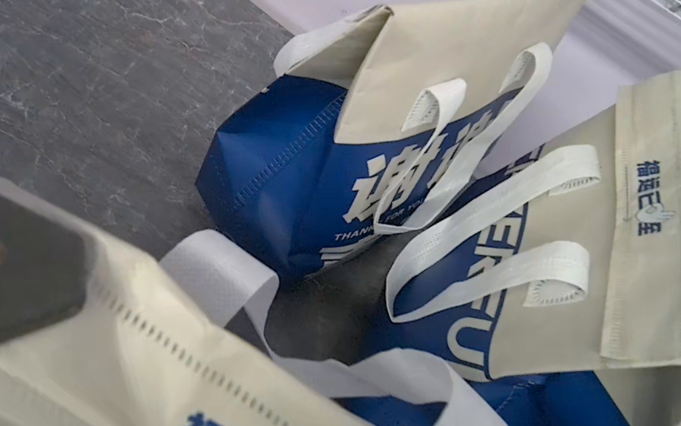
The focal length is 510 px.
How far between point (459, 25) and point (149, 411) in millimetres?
224

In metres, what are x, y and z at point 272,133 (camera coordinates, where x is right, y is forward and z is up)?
(-0.050, 0.360, 0.053)

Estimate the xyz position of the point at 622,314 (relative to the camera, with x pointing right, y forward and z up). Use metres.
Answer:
(0.115, 0.233, -0.040)

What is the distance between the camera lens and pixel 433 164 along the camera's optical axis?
0.362m

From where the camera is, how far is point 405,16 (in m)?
0.235

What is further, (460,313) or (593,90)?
(593,90)

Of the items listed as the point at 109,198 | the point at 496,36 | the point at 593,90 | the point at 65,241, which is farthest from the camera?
the point at 593,90

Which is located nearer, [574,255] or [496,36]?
[574,255]

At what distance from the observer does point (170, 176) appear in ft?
1.481

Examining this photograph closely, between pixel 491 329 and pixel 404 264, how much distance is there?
94 mm

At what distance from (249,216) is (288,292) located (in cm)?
8.7

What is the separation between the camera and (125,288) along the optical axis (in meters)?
0.098

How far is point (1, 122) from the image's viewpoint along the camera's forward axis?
407 millimetres

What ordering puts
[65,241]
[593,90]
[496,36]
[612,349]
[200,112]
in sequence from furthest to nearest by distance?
[593,90]
[200,112]
[496,36]
[612,349]
[65,241]

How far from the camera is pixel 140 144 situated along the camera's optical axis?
45.7 cm

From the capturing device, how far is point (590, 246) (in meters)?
0.280

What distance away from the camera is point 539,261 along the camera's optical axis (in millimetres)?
266

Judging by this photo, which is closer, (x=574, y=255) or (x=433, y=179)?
(x=574, y=255)

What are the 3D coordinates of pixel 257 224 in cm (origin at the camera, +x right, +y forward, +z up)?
(-6.4, 38.0, -0.8)

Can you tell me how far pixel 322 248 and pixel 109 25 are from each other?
1.148 ft

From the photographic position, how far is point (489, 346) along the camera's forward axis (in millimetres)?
270

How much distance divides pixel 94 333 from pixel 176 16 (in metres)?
0.548

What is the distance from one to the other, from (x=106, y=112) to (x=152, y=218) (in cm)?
11.7
